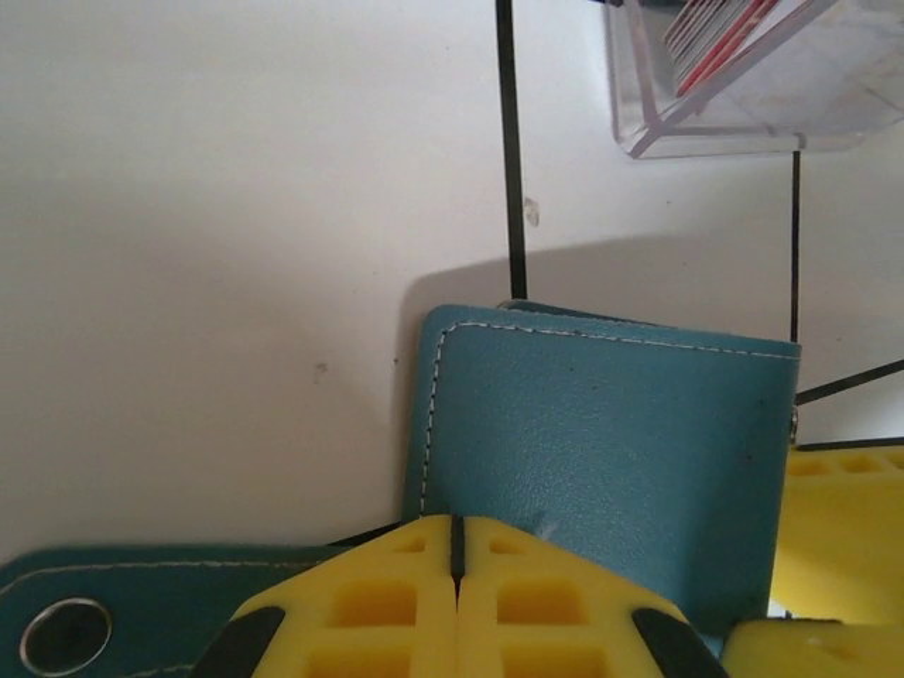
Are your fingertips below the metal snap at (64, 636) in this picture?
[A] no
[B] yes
[A] no

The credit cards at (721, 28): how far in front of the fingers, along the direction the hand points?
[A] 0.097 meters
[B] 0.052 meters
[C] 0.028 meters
[B] 0.052 meters

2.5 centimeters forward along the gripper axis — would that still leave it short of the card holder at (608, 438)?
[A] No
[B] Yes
[A] No

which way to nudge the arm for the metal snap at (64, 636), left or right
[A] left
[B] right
[A] left

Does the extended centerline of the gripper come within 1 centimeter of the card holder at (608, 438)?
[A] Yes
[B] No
[B] No

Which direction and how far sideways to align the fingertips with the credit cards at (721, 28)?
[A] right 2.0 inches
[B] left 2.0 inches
[A] right 2.0 inches

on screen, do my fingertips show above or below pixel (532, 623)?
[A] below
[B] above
[B] above

